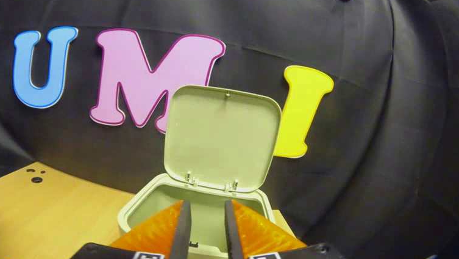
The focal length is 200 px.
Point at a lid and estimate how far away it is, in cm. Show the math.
Pixel: (224, 120)
Edges: (166, 129), (273, 148)
Apparent span = sqrt((273 - 166)**2 + (148 - 129)**2) = 109 px
Physical span ~ 18.8 cm
Depth = focal length * physical span / apparent span = 200 * 18.8 / 109 = 34.5 cm
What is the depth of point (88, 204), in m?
0.515
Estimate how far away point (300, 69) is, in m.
0.455
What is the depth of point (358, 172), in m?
0.538
